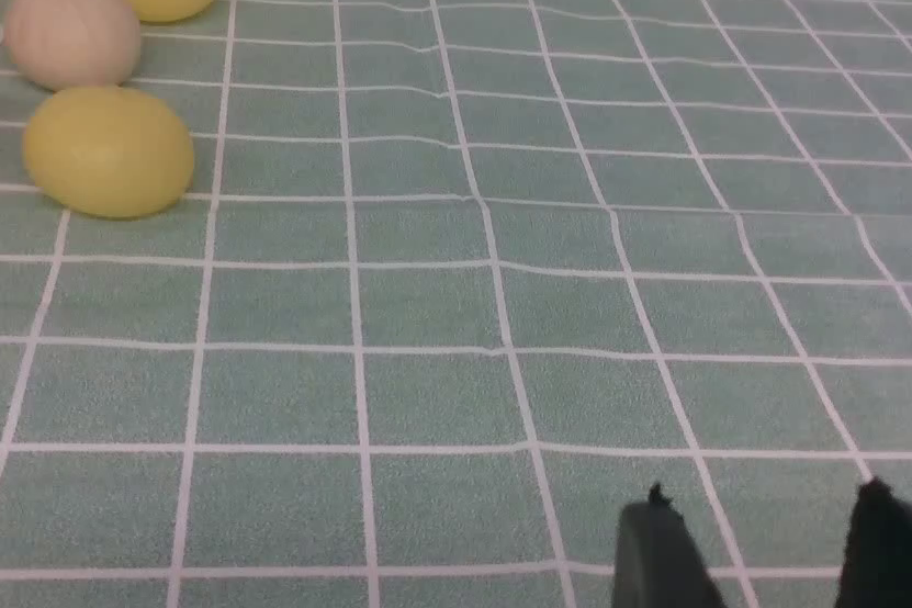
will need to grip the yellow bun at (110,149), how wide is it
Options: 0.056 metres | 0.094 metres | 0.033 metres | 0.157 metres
0.056 metres

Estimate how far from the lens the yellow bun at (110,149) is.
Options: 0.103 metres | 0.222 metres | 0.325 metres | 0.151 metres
0.325 metres

